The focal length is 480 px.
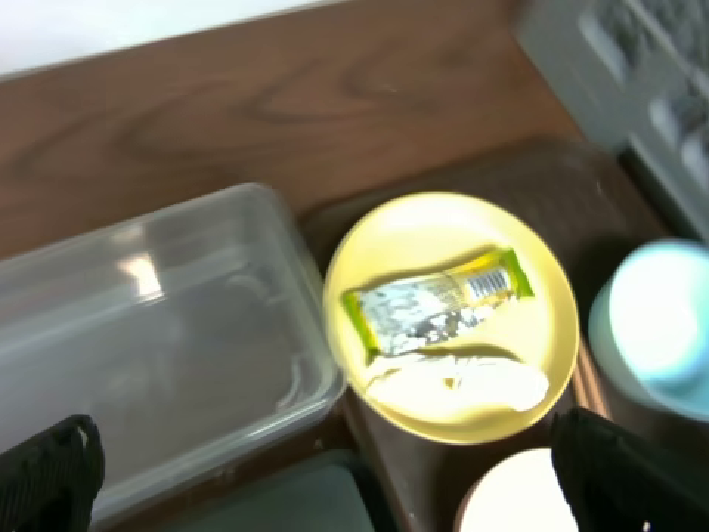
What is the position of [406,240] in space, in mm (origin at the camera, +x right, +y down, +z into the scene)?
(39, -20, 370)

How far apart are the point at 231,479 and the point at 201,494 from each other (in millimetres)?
19

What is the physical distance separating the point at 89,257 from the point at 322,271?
0.572 ft

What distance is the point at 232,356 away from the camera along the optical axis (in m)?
0.330

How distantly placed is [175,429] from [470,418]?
7.80 inches

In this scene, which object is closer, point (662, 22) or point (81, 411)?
point (81, 411)

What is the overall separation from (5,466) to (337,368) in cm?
27.2

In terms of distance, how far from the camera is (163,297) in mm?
338

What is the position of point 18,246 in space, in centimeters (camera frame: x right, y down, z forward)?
(-25.1, -1.5, 34.0)

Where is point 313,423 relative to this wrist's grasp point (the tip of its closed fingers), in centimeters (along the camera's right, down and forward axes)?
(-2.0, 7.2, 22.6)

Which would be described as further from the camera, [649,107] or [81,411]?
[649,107]

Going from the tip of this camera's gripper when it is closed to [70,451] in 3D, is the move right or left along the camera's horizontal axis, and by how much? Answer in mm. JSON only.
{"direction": "left", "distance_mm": 43}

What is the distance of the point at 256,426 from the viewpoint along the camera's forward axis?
0.307 meters

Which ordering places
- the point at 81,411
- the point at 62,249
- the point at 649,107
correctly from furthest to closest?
the point at 649,107
the point at 62,249
the point at 81,411

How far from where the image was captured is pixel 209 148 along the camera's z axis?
390 millimetres

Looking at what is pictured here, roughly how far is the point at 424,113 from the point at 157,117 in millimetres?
231

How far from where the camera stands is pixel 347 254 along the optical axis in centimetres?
34.8

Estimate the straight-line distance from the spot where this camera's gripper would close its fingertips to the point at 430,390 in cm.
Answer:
24.7

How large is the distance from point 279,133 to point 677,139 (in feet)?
1.007

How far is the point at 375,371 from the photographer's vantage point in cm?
32.7

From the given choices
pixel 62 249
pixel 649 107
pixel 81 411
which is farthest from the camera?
pixel 649 107

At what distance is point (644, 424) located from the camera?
35.3 centimetres

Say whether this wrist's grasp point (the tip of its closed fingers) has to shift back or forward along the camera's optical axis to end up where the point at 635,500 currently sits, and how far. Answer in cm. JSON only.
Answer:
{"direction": "back", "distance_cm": 2.0}

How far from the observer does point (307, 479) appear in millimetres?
309

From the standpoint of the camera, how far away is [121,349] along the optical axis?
32.2 centimetres

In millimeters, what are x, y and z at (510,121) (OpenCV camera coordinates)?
(138, -128, 436)

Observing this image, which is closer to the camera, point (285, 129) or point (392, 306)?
point (392, 306)
